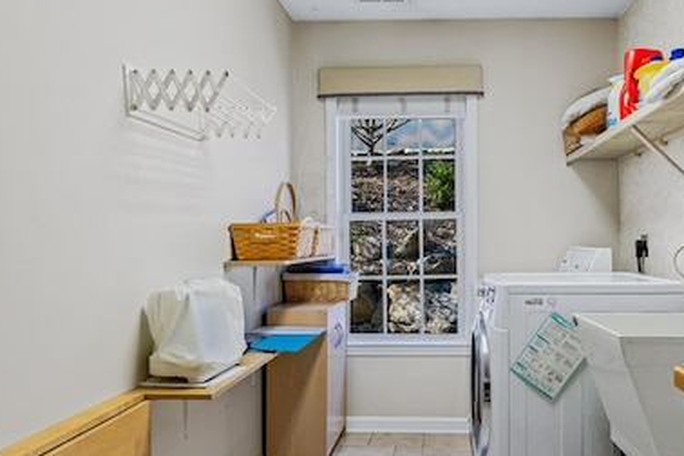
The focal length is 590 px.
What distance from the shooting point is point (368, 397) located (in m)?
3.76

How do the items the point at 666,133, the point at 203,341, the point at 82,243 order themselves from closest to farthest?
the point at 82,243 < the point at 203,341 < the point at 666,133

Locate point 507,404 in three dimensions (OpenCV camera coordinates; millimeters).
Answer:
(637, 680, 2195)

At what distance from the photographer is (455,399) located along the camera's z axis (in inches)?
144

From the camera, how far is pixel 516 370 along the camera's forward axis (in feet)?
7.15

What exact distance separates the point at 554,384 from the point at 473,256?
158cm

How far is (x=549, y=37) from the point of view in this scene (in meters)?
3.59

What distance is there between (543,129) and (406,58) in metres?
0.97

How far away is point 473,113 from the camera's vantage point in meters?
3.67

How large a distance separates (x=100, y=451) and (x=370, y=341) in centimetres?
242

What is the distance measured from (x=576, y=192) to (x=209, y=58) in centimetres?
227

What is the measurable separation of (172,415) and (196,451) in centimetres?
28

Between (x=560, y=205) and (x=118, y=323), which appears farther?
(x=560, y=205)

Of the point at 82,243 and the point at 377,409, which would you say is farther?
the point at 377,409

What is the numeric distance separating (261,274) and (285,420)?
778mm

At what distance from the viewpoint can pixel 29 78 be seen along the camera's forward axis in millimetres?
1452

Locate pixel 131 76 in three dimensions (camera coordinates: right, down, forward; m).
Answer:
(-0.60, -0.44, 1.88)

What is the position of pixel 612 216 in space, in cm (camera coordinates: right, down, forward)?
(168, -8, 349)

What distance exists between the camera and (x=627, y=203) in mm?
3332

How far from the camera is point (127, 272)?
1848 millimetres

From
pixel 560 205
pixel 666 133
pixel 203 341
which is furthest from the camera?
pixel 560 205

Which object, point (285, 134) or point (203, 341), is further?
point (285, 134)

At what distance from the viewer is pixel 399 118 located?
387cm
